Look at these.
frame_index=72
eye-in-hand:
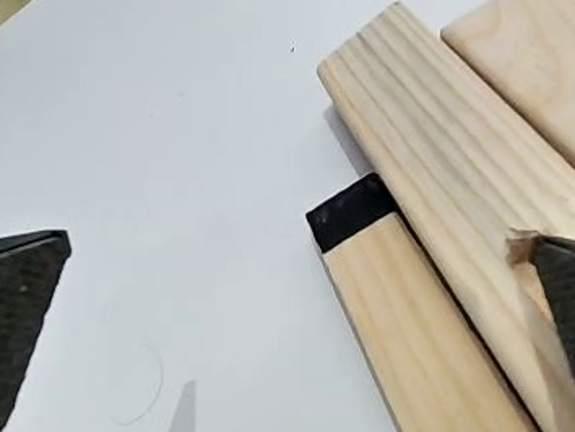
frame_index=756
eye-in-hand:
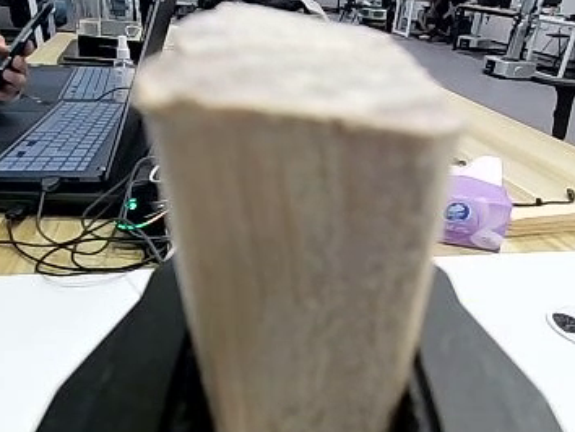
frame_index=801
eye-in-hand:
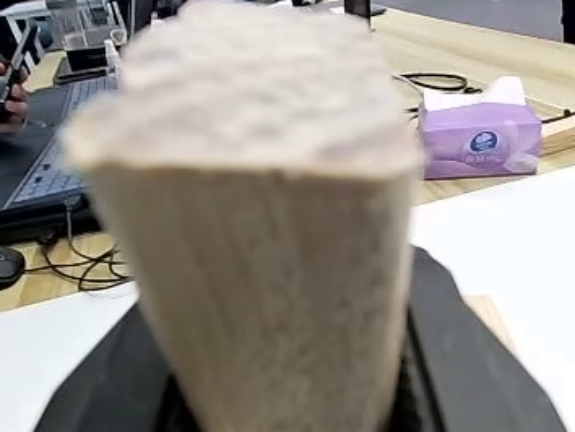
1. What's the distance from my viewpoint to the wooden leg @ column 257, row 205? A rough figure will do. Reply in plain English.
From the viewpoint of this photo, the wooden leg @ column 257, row 205 is 5 centimetres away.
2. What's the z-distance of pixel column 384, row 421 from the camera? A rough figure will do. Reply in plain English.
Along the camera's viewing axis, pixel column 384, row 421 is 6 centimetres out.
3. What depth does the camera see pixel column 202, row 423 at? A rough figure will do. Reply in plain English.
The range from the camera to pixel column 202, row 423 is 6 centimetres.
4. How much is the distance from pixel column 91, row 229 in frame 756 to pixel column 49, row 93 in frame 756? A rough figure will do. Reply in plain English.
The direct distance between pixel column 91, row 229 in frame 756 and pixel column 49, row 93 in frame 756 works out to 55 centimetres.
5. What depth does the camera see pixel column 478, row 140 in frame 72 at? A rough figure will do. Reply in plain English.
The depth at pixel column 478, row 140 in frame 72 is 14 centimetres.
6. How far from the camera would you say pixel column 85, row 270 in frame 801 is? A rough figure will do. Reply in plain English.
The camera sees pixel column 85, row 270 in frame 801 at a depth of 45 centimetres.
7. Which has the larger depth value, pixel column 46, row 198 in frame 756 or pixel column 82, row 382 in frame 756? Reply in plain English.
Ranking pixel column 46, row 198 in frame 756 and pixel column 82, row 382 in frame 756 by depth, the farther comes out as pixel column 46, row 198 in frame 756.
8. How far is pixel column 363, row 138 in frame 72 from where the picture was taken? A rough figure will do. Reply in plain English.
As far as I can tell, pixel column 363, row 138 in frame 72 is 16 centimetres from the camera.
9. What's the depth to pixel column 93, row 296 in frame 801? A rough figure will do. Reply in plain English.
The depth of pixel column 93, row 296 in frame 801 is 41 centimetres.
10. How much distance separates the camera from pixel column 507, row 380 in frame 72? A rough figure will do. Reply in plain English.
The distance between the lens and pixel column 507, row 380 in frame 72 is 11 centimetres.
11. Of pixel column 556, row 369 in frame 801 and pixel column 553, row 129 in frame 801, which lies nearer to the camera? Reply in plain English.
Between pixel column 553, row 129 in frame 801 and pixel column 556, row 369 in frame 801, the nearer to the camera turns out to be pixel column 556, row 369 in frame 801.
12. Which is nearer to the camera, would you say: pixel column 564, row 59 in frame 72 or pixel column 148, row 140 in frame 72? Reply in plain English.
Weighing pixel column 564, row 59 in frame 72 against pixel column 148, row 140 in frame 72 for camera distance, the nearer is pixel column 564, row 59 in frame 72.
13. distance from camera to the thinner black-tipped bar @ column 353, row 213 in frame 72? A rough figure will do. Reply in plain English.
The camera is separated from the thinner black-tipped bar @ column 353, row 213 in frame 72 by 16 centimetres.
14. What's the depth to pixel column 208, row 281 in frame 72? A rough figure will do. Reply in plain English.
The distance between the lens and pixel column 208, row 281 in frame 72 is 19 centimetres.
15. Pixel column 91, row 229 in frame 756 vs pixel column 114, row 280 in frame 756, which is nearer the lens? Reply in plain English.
From the camera's viewpoint, the closer of pixel column 91, row 229 in frame 756 and pixel column 114, row 280 in frame 756 is pixel column 114, row 280 in frame 756.
